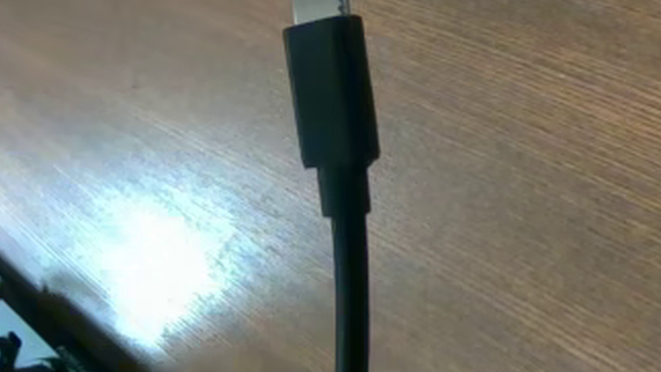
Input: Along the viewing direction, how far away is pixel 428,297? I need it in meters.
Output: 0.305 meters
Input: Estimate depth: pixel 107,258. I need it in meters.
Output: 0.427 meters
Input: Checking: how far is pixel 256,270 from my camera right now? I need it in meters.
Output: 0.361 meters
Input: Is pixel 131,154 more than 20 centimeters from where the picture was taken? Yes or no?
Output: yes
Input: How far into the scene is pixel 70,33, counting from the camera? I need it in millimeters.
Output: 470 millimeters
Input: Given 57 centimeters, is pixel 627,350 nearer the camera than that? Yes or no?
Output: yes
